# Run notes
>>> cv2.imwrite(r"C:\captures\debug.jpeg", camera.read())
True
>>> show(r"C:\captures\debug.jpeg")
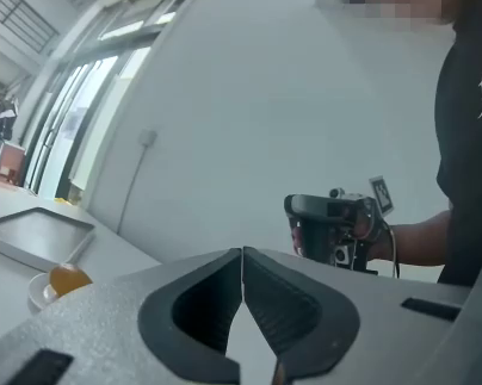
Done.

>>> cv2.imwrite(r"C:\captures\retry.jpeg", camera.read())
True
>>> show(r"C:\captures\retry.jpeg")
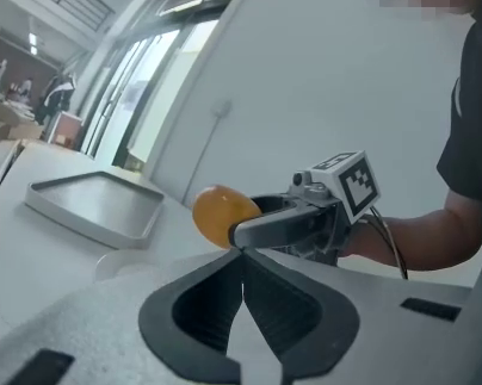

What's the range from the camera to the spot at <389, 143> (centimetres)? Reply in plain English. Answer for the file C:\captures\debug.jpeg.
I'd estimate 64.9 cm.

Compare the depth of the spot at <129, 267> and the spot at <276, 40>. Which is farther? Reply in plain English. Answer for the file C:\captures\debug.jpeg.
I think the spot at <276, 40>.

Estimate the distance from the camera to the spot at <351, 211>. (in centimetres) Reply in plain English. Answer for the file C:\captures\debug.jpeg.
Its depth is about 23.4 cm.

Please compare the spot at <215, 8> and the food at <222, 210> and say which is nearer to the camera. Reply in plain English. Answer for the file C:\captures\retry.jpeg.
The nearer one is the food at <222, 210>.

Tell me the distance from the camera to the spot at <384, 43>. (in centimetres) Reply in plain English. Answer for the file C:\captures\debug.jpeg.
Estimated at 68.5 cm.

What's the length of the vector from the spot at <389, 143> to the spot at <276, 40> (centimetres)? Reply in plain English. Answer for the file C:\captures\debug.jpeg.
Around 84.6 cm, point to point.

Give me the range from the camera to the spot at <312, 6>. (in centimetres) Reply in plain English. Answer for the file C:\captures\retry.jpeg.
Estimated at 68.5 cm.

